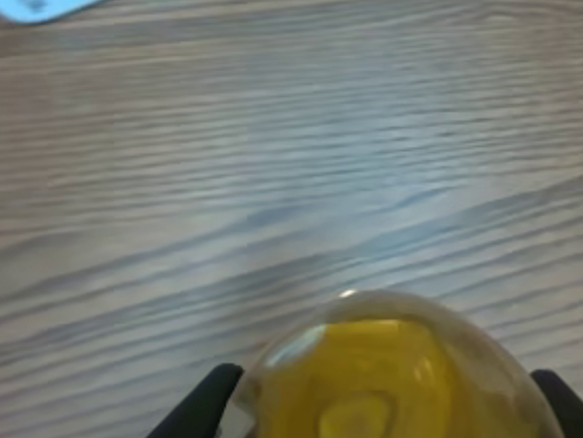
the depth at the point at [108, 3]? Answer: ~31.9 cm
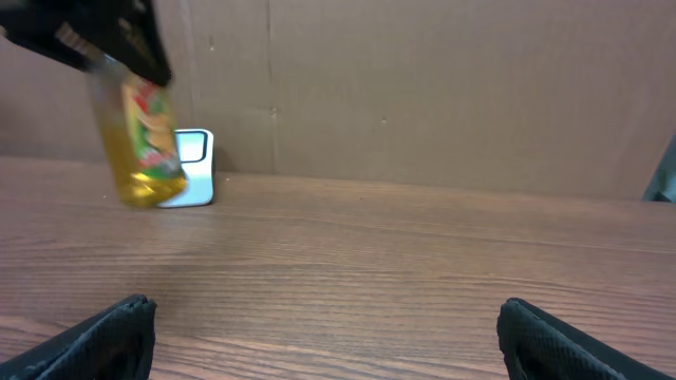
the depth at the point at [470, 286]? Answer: ~38.3 cm
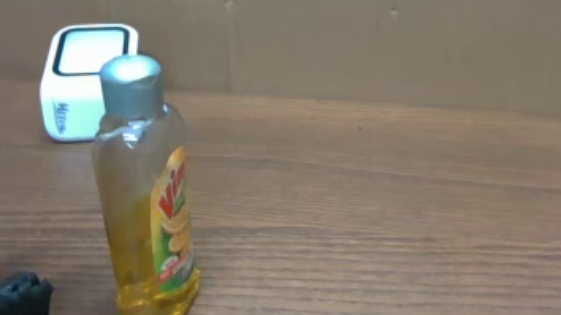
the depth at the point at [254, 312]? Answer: ~34.2 cm
